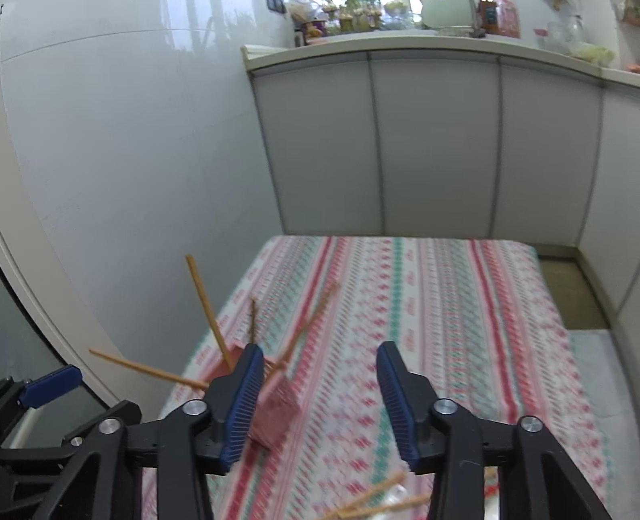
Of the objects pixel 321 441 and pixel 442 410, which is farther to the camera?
pixel 321 441

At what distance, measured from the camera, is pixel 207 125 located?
67.1cm

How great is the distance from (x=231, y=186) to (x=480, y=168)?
2.517 feet

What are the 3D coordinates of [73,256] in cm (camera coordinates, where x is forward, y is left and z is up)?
(36.9, 40.8, 1.0)

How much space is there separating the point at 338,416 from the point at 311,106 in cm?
84.9

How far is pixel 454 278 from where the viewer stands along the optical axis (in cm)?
49.0

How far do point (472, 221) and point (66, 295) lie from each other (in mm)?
1095

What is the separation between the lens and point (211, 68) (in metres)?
0.646

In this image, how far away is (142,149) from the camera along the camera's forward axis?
496 millimetres

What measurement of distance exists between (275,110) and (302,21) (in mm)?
648

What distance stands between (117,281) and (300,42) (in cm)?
120.9

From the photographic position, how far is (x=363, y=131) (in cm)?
86.1

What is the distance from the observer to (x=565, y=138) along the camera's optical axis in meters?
0.680

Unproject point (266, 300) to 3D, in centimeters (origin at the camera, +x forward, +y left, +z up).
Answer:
(51.6, 9.3, -7.0)

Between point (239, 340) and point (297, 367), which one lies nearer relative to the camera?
point (297, 367)

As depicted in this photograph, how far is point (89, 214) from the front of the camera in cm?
39.7

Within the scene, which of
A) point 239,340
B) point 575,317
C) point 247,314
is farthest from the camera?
point 575,317

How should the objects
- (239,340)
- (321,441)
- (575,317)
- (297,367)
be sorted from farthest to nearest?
(575,317)
(239,340)
(297,367)
(321,441)

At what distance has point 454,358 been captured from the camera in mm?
362

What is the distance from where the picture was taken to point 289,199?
3.451 ft

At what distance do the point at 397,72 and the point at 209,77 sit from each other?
1.730 ft

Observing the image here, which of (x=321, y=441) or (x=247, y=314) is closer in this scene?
(x=321, y=441)

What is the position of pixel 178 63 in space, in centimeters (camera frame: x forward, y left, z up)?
(53.9, 33.6, 46.9)
